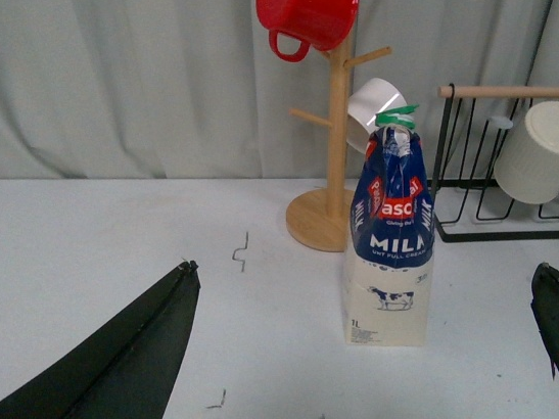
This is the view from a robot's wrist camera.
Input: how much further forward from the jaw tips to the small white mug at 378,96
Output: 37.8 centimetres
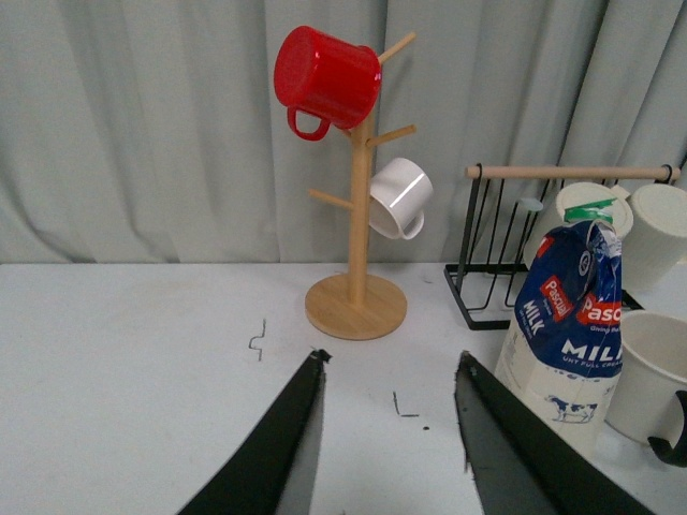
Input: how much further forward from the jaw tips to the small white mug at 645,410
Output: 17.0 centimetres
